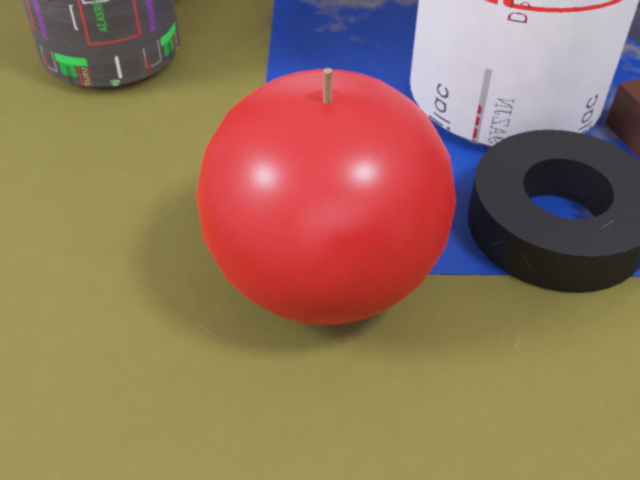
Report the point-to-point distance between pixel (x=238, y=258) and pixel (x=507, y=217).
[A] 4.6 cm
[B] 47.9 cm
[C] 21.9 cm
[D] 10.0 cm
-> D
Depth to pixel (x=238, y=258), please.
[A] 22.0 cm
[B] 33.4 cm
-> A
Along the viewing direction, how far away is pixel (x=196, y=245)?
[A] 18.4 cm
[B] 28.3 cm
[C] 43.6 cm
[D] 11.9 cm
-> B
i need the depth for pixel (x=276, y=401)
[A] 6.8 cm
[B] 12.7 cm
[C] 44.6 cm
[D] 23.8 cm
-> D
